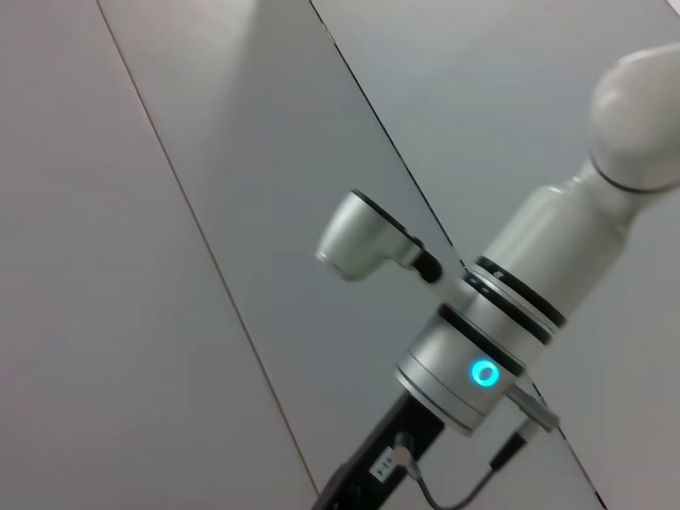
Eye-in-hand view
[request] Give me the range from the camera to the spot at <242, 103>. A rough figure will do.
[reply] 88 centimetres
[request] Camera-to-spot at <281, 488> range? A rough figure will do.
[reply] 61 centimetres
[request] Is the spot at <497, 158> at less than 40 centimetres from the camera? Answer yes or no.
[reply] no
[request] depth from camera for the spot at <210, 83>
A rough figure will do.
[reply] 86 centimetres
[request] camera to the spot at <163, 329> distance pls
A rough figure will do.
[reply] 63 centimetres
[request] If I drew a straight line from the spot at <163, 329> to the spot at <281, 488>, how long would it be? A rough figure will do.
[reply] 19 centimetres
